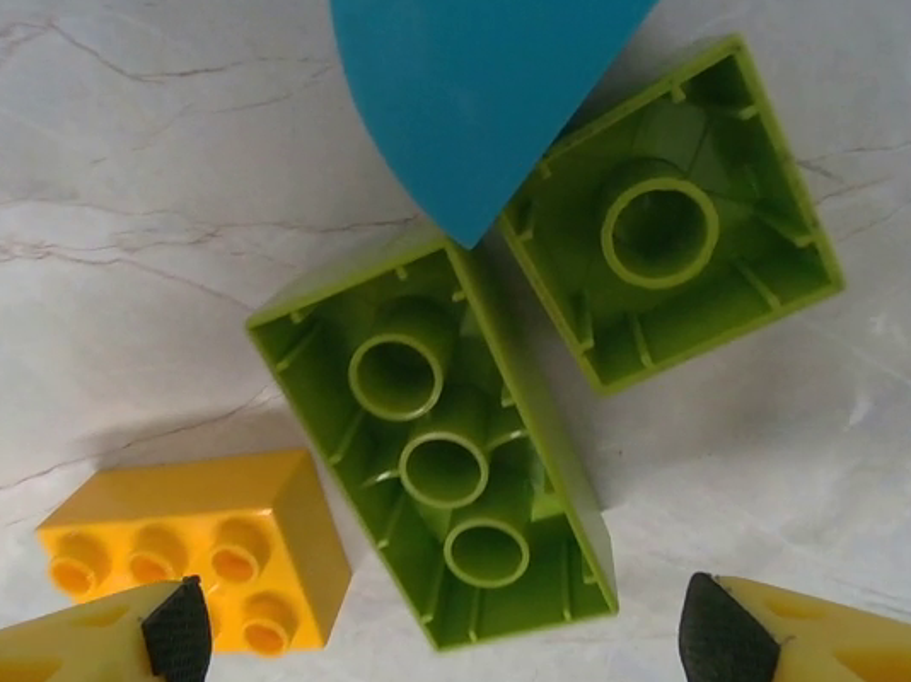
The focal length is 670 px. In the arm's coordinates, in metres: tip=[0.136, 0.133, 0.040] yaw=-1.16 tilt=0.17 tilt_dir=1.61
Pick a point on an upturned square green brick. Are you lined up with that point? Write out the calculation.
Upturned square green brick: pixel (669, 212)
Where the gripper would land: (454, 555)
Offset right in the picture ≈ 0.027 m
Offset up in the picture ≈ 0.052 m
Picture right, in the arm's axes = (cos(yaw), sin(yaw)) = (cos(-1.16), sin(-1.16)) = (0.399, -0.917)
Picture up, in the arm's axes = (-sin(yaw), cos(yaw)) = (0.917, 0.399)
Move = offset right × picture right + offset up × picture up = 0.027 × (0.399, -0.917) + 0.052 × (0.917, 0.399) = (0.058, -0.004) m
Target = tip + move = (0.136, 0.133) + (0.058, -0.004) = (0.194, 0.129) m
Distance to move = √(0.058² + (-0.004)²) = 0.058 m
Lined up (within 0.02 m)? 0.058 ≥ 0.02, so no
